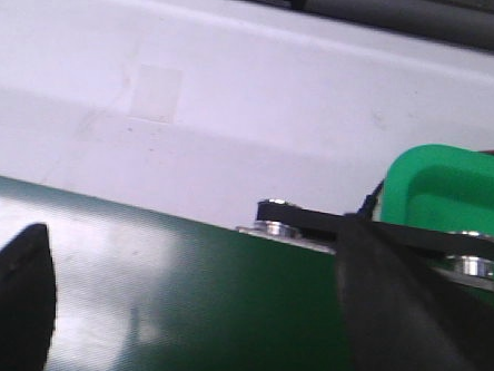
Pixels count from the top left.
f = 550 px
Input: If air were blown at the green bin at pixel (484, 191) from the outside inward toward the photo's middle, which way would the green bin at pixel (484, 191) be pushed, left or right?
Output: Left
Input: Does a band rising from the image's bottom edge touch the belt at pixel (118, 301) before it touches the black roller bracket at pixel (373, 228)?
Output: Yes
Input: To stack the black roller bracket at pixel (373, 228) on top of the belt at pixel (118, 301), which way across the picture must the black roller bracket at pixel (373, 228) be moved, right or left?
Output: Left
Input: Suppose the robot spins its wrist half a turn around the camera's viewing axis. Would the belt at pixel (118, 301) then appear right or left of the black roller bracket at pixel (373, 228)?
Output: Right
